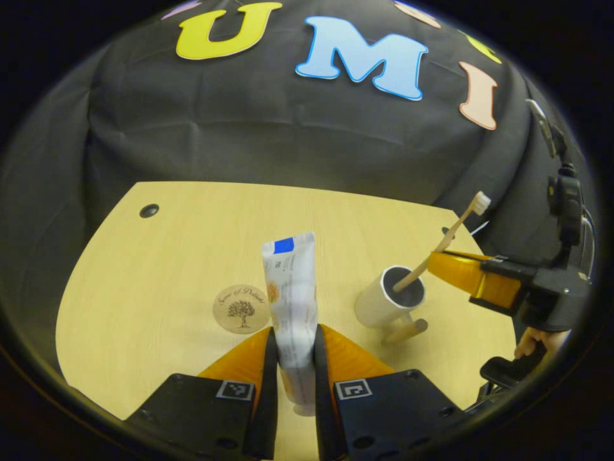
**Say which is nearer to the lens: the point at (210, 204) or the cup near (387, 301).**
cup near (387, 301)

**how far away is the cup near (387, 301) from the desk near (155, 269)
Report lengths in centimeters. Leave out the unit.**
44.2

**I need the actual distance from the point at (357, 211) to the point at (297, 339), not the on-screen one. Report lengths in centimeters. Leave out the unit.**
49.5

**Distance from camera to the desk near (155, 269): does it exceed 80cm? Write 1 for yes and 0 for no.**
0

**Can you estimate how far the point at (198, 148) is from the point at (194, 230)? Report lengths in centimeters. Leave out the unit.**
39.3

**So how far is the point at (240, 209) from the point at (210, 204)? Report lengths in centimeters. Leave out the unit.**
9.0

